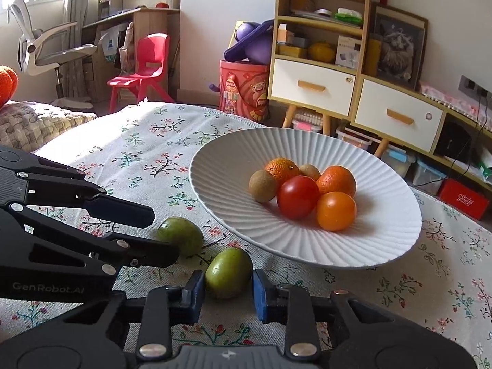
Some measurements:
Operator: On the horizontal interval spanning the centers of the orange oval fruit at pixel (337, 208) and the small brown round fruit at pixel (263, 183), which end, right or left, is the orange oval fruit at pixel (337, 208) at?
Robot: right
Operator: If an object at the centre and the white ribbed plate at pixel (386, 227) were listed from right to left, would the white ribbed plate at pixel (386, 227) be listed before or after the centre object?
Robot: before
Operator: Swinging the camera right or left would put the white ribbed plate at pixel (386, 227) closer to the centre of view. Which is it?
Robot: right
